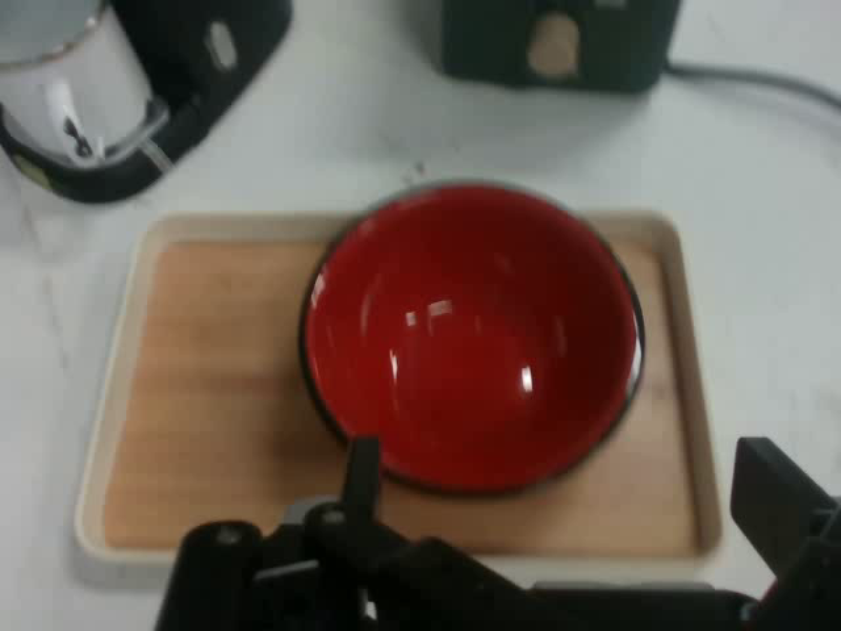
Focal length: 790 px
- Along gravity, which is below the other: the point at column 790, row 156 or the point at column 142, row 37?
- the point at column 790, row 156
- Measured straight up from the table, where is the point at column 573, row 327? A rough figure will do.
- approx. 3 centimeters
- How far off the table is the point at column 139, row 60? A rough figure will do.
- approx. 5 centimeters
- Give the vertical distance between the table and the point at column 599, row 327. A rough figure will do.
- approx. 4 centimeters
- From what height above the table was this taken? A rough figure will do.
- approx. 37 centimeters
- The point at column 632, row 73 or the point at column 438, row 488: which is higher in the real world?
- the point at column 438, row 488
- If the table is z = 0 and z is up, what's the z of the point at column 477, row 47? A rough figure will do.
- approx. 3 centimeters
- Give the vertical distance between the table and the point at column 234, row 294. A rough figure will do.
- approx. 0 centimeters
